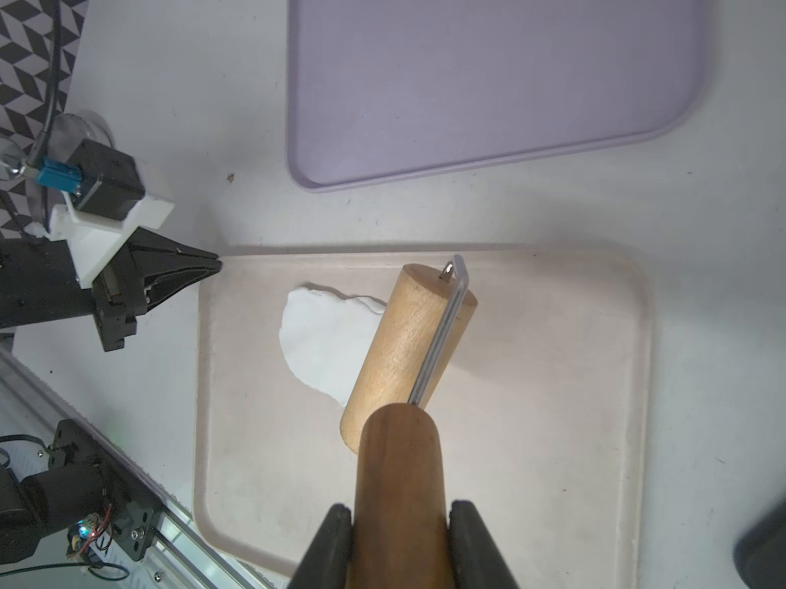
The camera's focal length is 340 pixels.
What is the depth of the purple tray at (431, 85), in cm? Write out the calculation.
Physical span ≈ 30.5 cm
Opposite edges: (288, 95), (697, 95)
Span in the image = 697 - 288 = 409 px
Distance = focal length * physical span / span in the image = 340 * 30.5 / 409 = 25.4 cm
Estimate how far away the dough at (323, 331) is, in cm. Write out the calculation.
Physical span ≈ 7.9 cm
Opposite edges: (303, 382), (338, 297)
Span in the image = sqrt((338 - 303)^2 + (382 - 297)^2) = 92 px
Distance = focal length * physical span / span in the image = 340 * 7.9 / 92 = 29.2 cm
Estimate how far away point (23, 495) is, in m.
0.35
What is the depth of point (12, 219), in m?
0.45
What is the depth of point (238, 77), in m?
0.35
